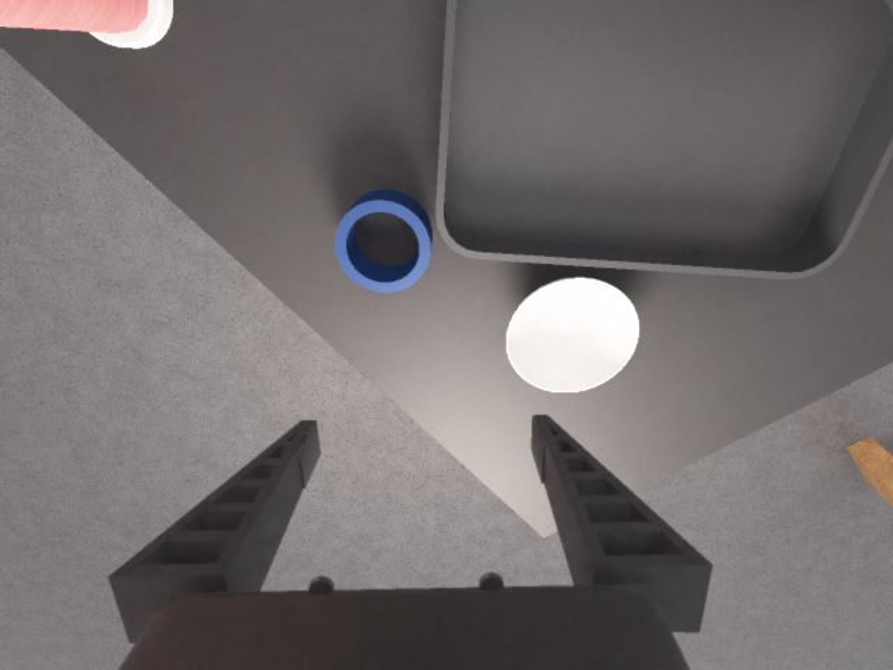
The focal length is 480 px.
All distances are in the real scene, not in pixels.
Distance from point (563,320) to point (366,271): 24.3 cm
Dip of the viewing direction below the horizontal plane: 61°
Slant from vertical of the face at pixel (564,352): 48°
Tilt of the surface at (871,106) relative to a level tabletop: 89°
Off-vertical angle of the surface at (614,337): 38°
